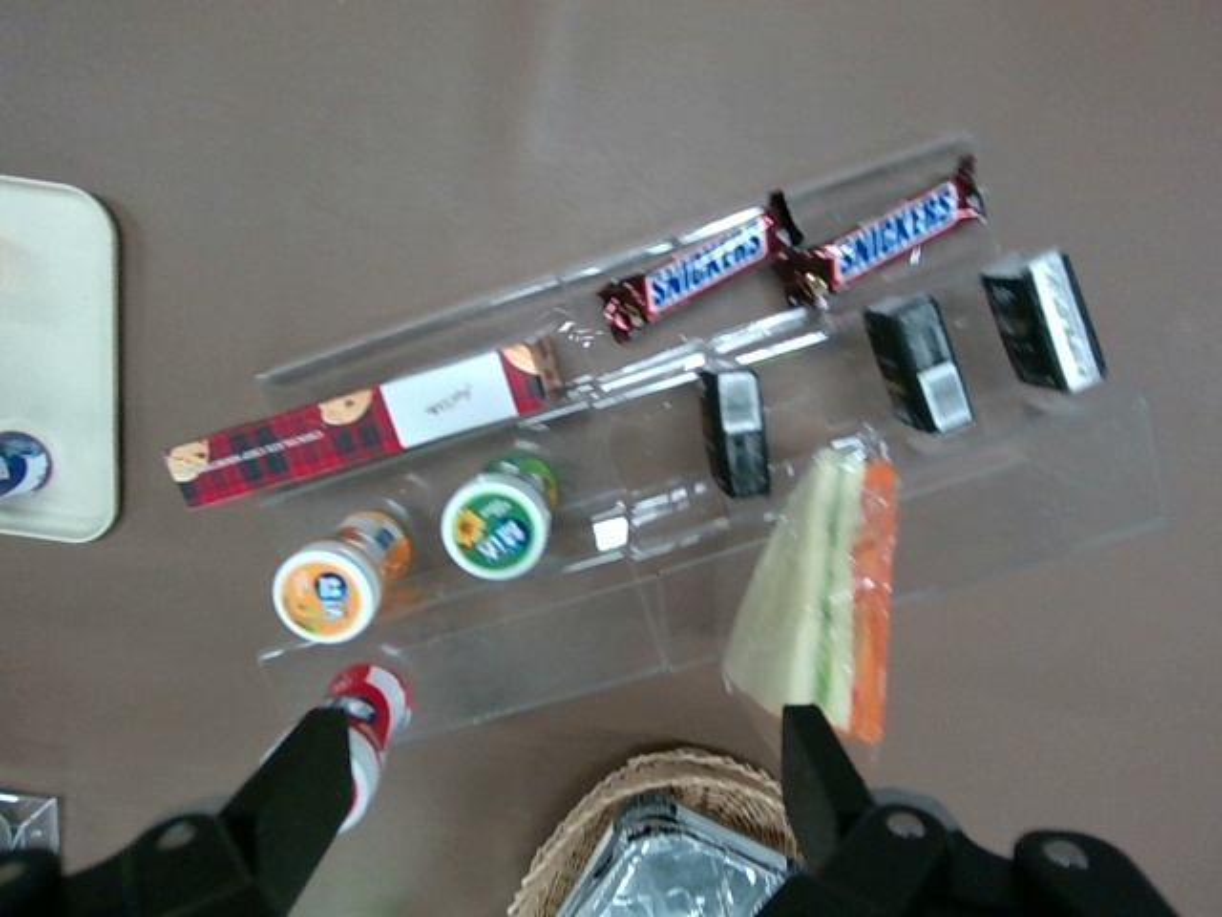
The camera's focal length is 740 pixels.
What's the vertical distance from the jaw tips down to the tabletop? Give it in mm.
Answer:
The drop is 402 mm.
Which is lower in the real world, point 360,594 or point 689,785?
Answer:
It's point 689,785.
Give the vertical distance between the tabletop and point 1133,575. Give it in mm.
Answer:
Its height is 0 mm.
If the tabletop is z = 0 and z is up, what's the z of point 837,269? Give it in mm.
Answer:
It's 47 mm up.
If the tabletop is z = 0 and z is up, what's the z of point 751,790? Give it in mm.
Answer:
Its height is 47 mm.
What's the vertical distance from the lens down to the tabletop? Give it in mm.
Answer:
It's 543 mm up.
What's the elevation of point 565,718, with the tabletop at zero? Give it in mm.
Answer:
Its height is 0 mm.
